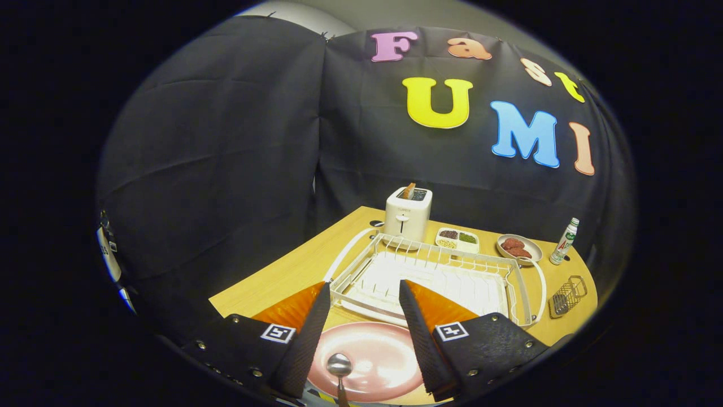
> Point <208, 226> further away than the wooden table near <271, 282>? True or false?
true
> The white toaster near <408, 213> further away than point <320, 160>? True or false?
false
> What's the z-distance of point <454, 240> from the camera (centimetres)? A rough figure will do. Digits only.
61
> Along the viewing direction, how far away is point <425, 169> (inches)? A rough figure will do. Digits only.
31
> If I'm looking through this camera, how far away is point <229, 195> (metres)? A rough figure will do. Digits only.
0.60
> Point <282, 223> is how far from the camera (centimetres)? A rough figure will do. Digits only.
88
